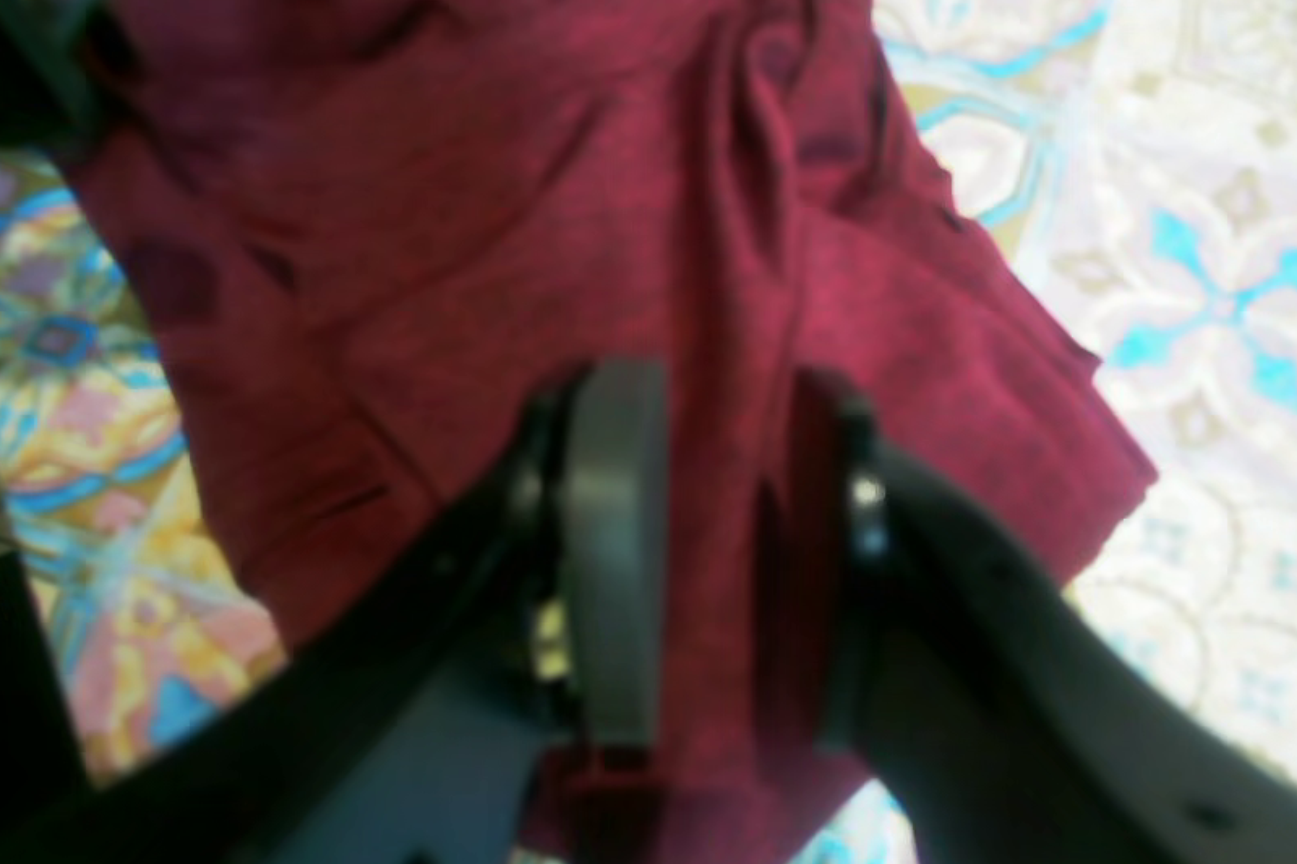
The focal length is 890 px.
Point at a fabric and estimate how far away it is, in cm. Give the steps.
Pixel: (509, 149)
Opposite edges: (209, 522), (915, 134)
Size in the image = sqrt((915 - 209)^2 + (522 - 134)^2) = 806 px
True size ≈ 18.9 cm
Distance from the camera = focal length * true size / size in the image = 890 * 18.9 / 806 = 20.9 cm
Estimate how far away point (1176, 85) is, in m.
0.23
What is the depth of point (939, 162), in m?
0.22
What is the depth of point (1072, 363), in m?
0.20
